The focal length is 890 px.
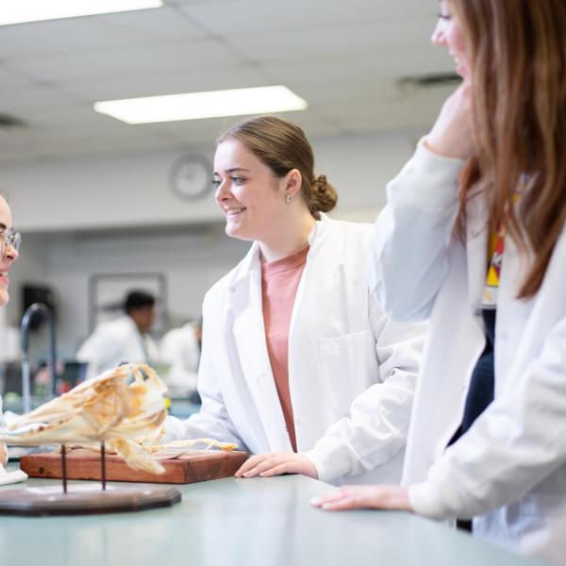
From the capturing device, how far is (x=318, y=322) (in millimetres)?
2105

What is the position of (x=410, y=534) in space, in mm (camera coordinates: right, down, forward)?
(140, 276, 974)

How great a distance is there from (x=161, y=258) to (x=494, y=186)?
8.29m

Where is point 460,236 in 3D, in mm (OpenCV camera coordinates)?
(269, -71, 1343)

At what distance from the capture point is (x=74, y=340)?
9531 mm

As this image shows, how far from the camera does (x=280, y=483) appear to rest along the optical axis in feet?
4.68

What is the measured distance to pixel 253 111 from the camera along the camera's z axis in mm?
6082

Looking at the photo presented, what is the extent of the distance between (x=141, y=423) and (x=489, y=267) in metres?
0.55

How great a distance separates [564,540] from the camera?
1.11 meters

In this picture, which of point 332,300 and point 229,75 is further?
point 229,75

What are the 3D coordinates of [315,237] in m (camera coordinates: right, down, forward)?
(0.08, -0.12, 2.25)

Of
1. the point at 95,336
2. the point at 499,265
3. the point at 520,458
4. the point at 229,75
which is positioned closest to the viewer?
the point at 520,458

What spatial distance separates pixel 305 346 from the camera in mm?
2088

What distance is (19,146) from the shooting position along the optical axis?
279 inches

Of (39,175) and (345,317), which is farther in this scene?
(39,175)

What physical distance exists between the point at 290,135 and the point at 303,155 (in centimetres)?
7

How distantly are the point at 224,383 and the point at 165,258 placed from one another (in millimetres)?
7260

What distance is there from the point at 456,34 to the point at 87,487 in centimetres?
83

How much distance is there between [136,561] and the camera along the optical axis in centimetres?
89

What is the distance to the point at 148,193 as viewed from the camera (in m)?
7.44

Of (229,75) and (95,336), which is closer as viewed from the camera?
(229,75)

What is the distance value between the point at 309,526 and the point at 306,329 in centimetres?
108

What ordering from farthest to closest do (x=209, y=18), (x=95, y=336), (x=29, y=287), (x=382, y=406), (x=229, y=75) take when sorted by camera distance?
1. (x=29, y=287)
2. (x=95, y=336)
3. (x=229, y=75)
4. (x=209, y=18)
5. (x=382, y=406)
